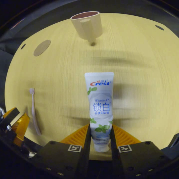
> Please report the distance between the lens and the toothpaste @ x=99, y=107. I need it in millimeters.
109 millimetres
> How much distance separates the camera from point x=60, y=80? I need it in millimeters.
201 millimetres
> Between point x=86, y=149 and point x=70, y=59, which is nearer the lens?
point x=86, y=149
> I need to know if point x=148, y=86 is closer than 310 millimetres to the camera. (Y/N)
Y
> Is point x=113, y=41 in excess of 80 millimetres from the lens? (Y/N)
Y
> dist point x=108, y=75 to point x=70, y=59? I need it in millimeters.
143 millimetres
> Work out how far point x=107, y=60 is from the camera's viewpoint. I need it in millimeters.
182 millimetres
> Find the distance between point x=108, y=75 and the camera. I need it in millimeters.
111 millimetres
